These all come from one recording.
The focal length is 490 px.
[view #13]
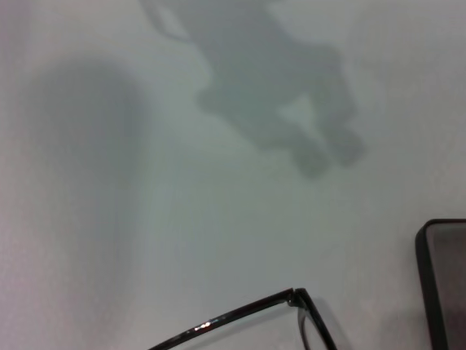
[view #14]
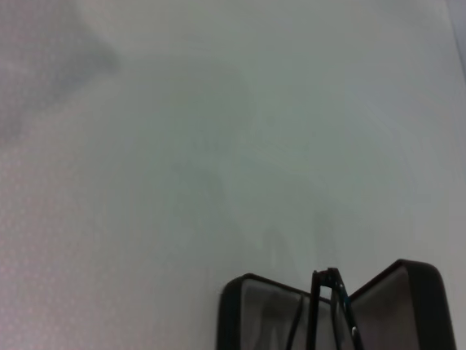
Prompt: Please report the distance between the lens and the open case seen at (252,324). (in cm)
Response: 20.2 centimeters

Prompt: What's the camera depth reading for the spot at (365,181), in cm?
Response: 31.5 centimeters

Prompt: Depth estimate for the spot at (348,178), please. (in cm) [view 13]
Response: 25.0 centimeters

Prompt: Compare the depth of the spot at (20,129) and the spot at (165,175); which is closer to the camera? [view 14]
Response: the spot at (20,129)

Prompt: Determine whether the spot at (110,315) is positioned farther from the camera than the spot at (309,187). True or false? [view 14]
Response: false

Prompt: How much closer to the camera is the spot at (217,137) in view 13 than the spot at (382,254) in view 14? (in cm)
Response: 3.9 centimeters

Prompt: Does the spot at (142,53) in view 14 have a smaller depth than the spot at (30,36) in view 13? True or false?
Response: true

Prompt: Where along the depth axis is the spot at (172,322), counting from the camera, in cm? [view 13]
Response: 22.0 centimeters

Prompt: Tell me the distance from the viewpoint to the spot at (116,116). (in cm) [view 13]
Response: 26.1 centimeters

